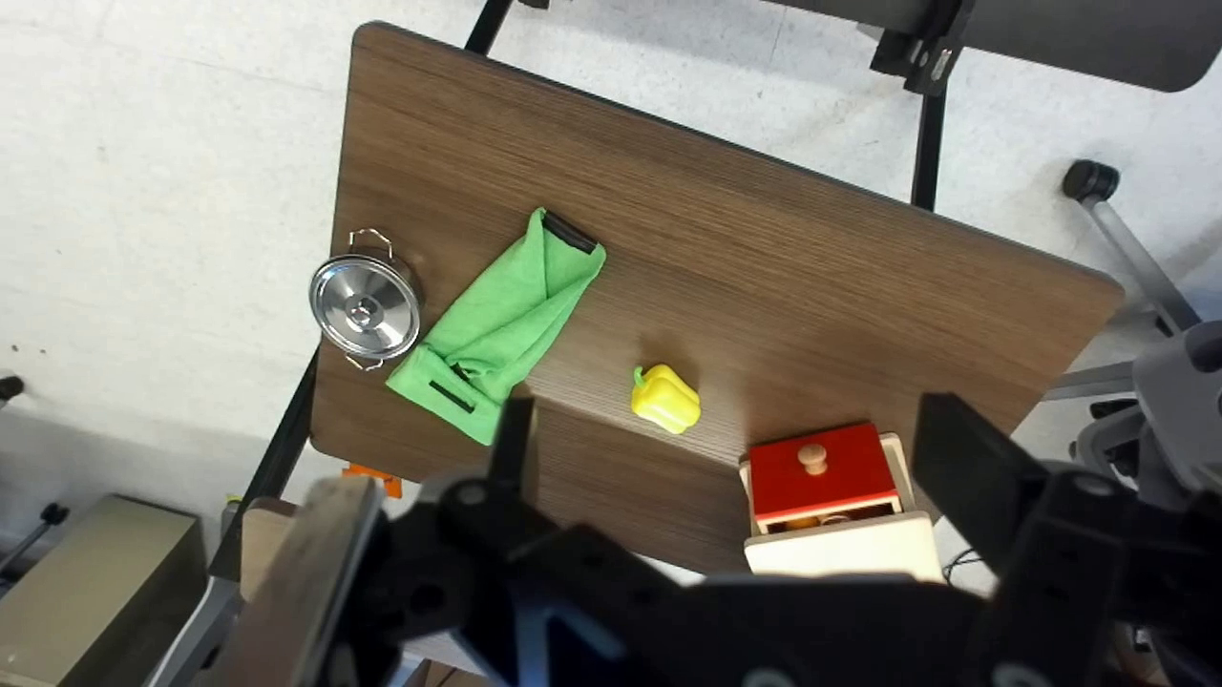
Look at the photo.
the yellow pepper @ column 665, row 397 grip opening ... 49 millimeters.
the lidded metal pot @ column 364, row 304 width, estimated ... 99 millimeters.
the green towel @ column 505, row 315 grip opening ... 90 millimeters.
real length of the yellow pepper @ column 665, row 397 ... 69 millimeters.
